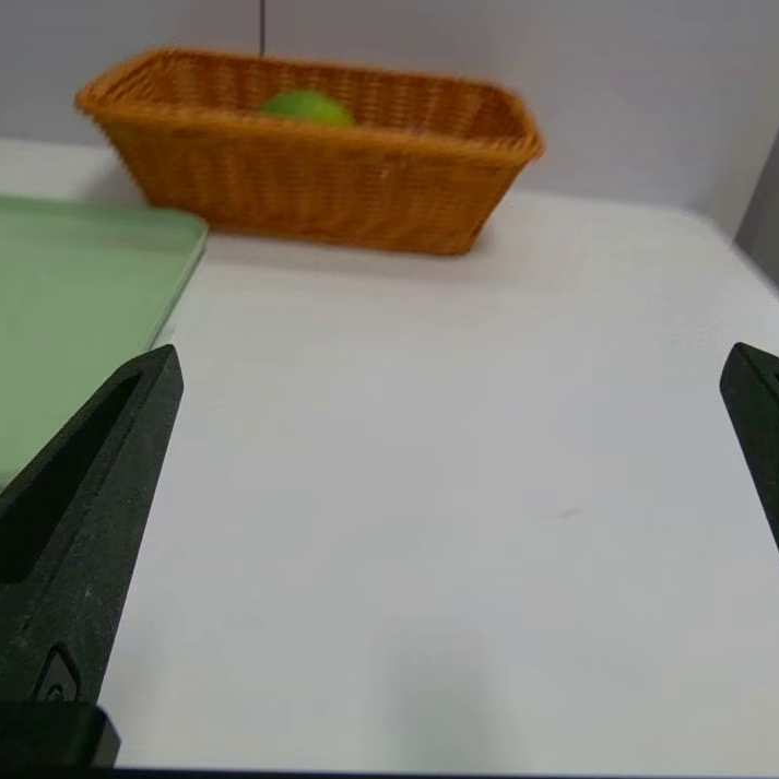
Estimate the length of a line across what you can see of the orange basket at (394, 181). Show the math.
Real size ≈ 25.2 cm
Edge pixels: (102, 128), (516, 174)
Apparent size = √((516 - 102)² + (174 - 128)²) = 417 px
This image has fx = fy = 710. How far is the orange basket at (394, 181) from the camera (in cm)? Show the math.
Depth = focal length × real size / apparent size = 710 × 25.2 / 417 = 42.9 cm
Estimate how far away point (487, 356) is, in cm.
38.9
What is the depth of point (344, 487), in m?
0.291
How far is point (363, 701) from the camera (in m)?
0.214
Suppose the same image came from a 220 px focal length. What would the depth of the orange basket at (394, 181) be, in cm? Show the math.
Depth = focal length × real size / apparent size = 220 × 25.2 / 417 = 13.3 cm
